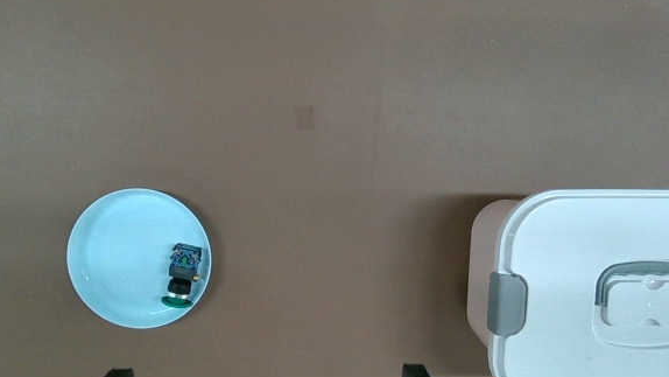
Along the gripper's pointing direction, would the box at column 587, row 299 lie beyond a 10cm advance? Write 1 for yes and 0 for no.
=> 1
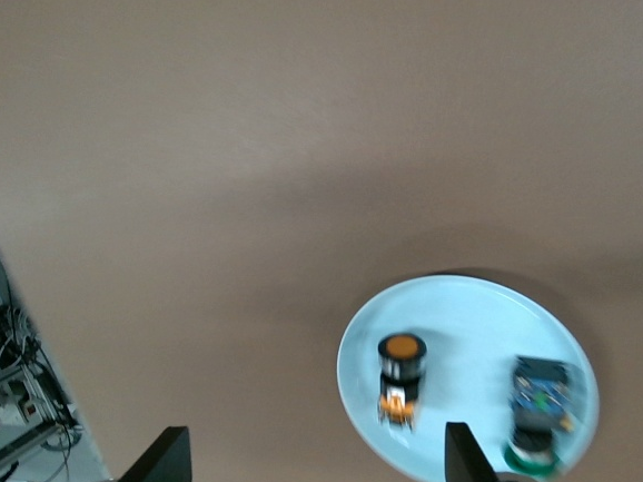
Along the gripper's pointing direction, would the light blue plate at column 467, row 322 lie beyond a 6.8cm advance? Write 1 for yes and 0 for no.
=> 1
